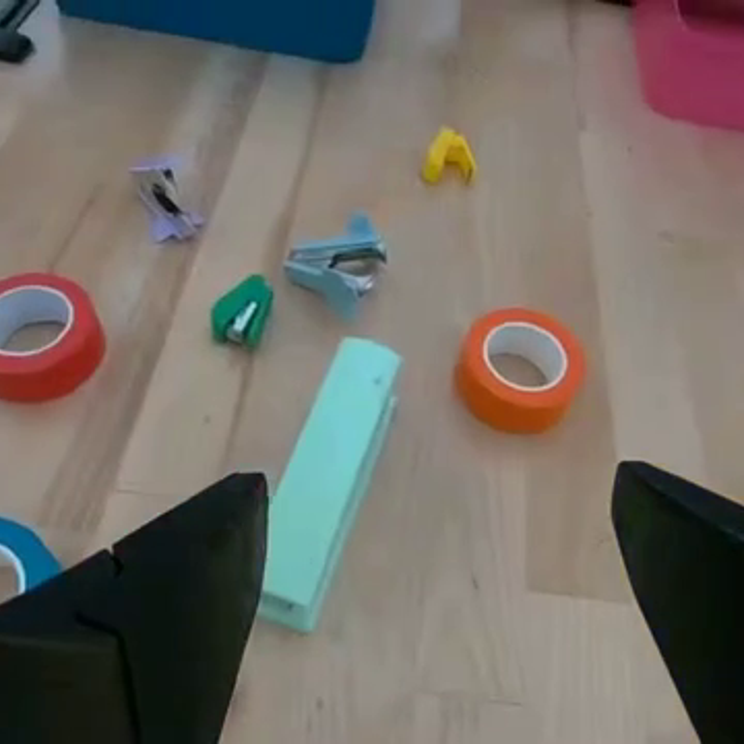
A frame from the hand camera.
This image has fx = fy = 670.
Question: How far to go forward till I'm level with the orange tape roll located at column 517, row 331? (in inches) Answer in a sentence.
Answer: Ignoring sideways offset, the orange tape roll located at column 517, row 331 is ahead of the fingertips along the gripper's axis by 9.4 in.

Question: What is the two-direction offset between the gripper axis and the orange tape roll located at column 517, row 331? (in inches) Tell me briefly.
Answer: It's 2.5 in to the right and 1.8 in down.

